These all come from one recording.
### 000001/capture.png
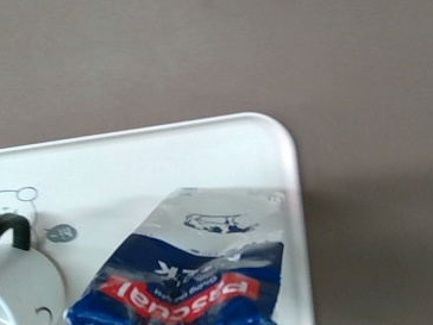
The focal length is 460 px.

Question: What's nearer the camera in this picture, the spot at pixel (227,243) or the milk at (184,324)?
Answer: milk at (184,324)

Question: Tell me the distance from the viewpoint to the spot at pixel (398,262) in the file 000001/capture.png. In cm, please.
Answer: 35.7

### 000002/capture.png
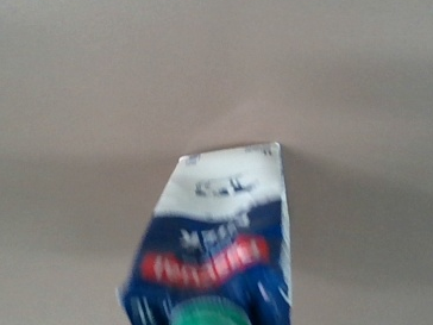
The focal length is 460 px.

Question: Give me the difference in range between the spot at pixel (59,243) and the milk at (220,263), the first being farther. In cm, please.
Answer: 17.3

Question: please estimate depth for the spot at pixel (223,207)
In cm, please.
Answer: 25.7

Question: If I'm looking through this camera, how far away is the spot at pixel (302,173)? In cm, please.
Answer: 34.1

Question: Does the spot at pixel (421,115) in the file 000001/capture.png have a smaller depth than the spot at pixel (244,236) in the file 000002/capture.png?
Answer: No.

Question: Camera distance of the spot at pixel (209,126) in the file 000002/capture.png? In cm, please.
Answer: 33.4

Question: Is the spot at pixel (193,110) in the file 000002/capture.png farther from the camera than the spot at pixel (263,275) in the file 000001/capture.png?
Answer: Yes.

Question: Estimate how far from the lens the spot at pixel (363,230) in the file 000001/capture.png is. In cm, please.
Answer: 35.7

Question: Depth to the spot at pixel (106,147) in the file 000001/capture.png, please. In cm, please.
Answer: 36.7

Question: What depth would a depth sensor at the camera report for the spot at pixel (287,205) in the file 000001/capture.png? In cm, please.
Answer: 35.2

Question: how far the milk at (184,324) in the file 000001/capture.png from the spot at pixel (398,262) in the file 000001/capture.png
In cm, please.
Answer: 27.7

